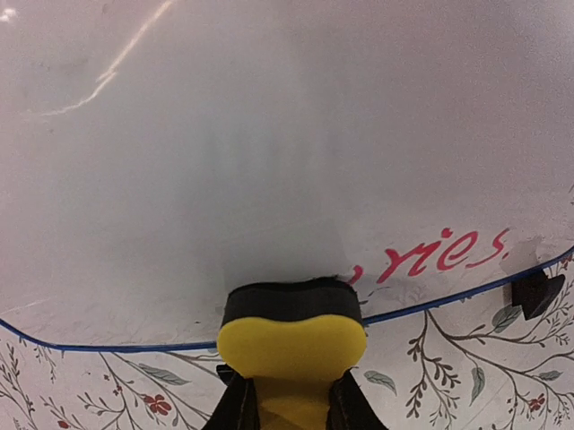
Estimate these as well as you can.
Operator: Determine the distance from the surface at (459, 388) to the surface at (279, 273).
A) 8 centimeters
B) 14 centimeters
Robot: B
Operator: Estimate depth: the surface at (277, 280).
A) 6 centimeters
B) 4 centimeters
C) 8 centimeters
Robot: C
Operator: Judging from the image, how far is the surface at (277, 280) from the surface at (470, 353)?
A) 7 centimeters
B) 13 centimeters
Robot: B
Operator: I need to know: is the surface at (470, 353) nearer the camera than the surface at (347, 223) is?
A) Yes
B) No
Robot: B
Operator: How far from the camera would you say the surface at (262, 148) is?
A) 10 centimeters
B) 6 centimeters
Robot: B
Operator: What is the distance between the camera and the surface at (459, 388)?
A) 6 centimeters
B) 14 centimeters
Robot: B
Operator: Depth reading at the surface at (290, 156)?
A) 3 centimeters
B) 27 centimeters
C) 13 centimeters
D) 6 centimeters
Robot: D
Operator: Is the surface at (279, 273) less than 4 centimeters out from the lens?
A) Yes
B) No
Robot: B
